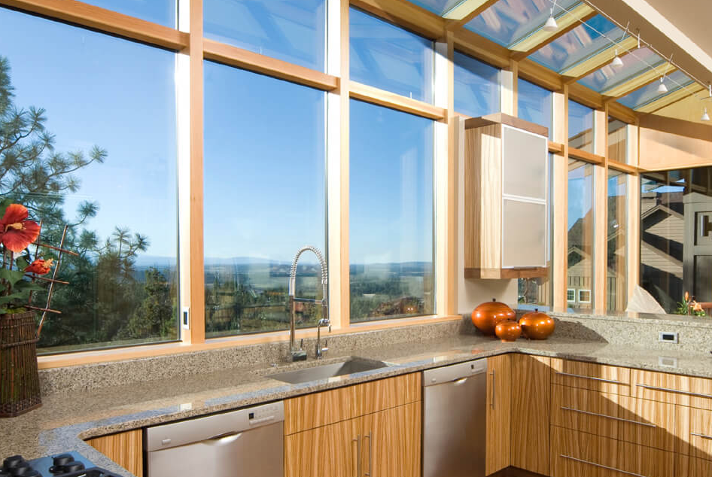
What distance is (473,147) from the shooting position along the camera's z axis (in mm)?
4055

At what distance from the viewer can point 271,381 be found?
2.50 metres

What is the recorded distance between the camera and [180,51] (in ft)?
9.48

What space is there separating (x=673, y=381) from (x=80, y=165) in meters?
2.92

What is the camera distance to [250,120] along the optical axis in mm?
3159

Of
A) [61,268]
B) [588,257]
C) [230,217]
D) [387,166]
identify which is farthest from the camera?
[588,257]

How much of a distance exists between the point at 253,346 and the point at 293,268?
0.43 m

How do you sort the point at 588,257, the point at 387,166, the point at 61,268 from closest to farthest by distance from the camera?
the point at 61,268, the point at 387,166, the point at 588,257

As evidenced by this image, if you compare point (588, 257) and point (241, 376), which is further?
point (588, 257)

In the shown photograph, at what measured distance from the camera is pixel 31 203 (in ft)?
7.93

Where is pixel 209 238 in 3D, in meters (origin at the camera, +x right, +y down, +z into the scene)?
(-0.72, 0.01, 2.97)

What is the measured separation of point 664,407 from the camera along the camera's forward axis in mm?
2817

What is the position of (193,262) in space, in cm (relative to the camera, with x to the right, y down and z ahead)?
(-76, 12, 281)

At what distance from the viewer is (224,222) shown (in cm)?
303

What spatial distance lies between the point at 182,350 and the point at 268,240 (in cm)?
79

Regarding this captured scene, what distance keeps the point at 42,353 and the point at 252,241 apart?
1110mm

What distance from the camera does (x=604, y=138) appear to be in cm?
583

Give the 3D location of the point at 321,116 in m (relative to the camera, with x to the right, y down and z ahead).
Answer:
(-0.19, -0.71, 3.49)

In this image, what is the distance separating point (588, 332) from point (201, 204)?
2.58 metres

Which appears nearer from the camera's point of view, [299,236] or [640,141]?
[299,236]

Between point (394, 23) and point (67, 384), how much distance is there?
2.88 meters

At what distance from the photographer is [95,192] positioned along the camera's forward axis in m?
2.58

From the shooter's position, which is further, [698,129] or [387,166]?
[698,129]
